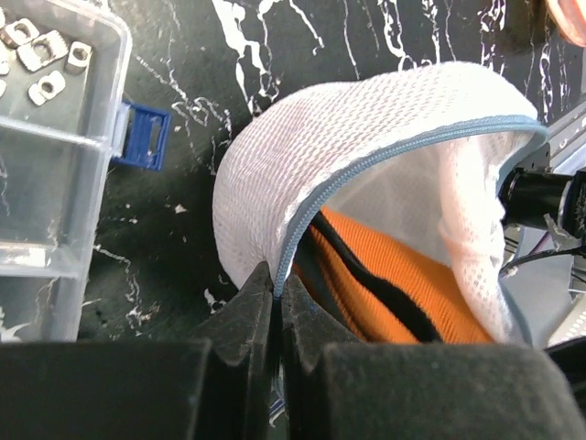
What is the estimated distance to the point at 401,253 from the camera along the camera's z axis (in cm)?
18.7

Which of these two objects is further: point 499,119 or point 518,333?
point 518,333

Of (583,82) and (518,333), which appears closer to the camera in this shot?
(518,333)

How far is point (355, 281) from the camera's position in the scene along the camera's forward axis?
6.72 inches

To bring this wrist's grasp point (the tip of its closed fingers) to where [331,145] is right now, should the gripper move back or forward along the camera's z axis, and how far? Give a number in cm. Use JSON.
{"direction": "back", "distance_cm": 2.6}

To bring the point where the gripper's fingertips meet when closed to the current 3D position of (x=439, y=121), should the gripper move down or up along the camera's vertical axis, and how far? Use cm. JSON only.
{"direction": "up", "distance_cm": 4.7}

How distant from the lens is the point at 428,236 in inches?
7.24

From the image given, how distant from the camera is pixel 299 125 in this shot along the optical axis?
0.14 meters

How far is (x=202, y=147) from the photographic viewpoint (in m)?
0.22

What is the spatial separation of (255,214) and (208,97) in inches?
4.10

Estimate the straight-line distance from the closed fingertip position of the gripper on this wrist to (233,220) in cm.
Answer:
2.6

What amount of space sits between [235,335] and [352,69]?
0.24 m

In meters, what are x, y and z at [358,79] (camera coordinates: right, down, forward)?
(0.047, -0.100, 0.284)

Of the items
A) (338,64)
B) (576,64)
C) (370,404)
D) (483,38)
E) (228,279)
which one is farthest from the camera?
(576,64)

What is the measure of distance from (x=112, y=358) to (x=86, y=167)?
0.16 meters

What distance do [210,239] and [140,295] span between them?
49 millimetres

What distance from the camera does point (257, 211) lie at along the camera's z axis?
0.456 ft

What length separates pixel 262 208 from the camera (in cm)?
13.6

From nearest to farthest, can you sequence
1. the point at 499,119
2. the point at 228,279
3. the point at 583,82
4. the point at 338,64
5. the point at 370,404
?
the point at 370,404 → the point at 499,119 → the point at 228,279 → the point at 338,64 → the point at 583,82

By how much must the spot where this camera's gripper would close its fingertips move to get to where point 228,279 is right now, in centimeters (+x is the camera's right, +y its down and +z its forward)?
(-3.4, 1.7, 9.5)

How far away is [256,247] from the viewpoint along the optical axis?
0.460 feet

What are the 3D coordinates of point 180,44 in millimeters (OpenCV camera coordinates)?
(-57, -90, 200)

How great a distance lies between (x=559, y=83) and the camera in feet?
1.66

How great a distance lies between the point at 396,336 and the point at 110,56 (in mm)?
167

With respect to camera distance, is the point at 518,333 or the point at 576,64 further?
the point at 576,64

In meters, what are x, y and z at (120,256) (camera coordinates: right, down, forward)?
(-0.089, 0.019, 0.200)

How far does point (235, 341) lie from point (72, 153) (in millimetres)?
144
